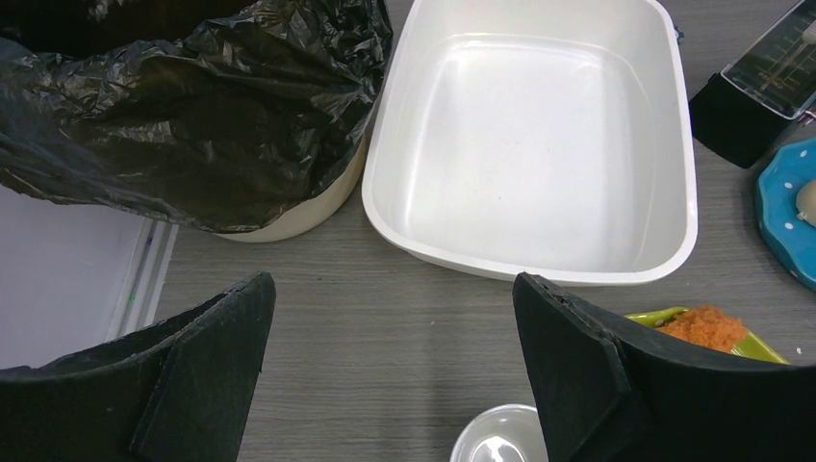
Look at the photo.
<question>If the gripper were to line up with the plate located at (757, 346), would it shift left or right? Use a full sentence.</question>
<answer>In the photo, the plate located at (757, 346) is found to the right of the gripper.</answer>
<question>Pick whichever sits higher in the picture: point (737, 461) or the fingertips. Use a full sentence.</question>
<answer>The fingertips are higher in the picture.</answer>
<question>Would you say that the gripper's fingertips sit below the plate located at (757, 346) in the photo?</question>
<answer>No.</answer>
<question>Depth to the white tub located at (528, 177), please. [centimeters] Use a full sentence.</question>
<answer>The camera is separated from the white tub located at (528, 177) by 44.2 centimetres.</answer>
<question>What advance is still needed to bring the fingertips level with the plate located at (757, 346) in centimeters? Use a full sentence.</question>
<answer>Along the gripper's pointing direction, the plate located at (757, 346) lies ahead of the fingertips by 6.1 centimetres.</answer>
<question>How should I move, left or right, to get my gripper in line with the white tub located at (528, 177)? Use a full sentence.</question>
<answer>Compared with the jaws, the white tub located at (528, 177) is off to the right.</answer>
